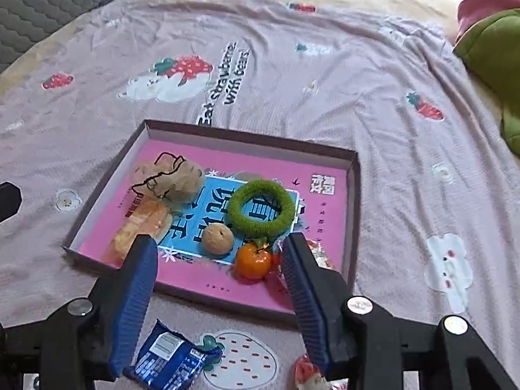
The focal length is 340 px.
In the real world, how wide is the walnut in centimeters? No need to be exact.
=> 3
closer to camera: the blue snack packet or the walnut?
=> blue snack packet
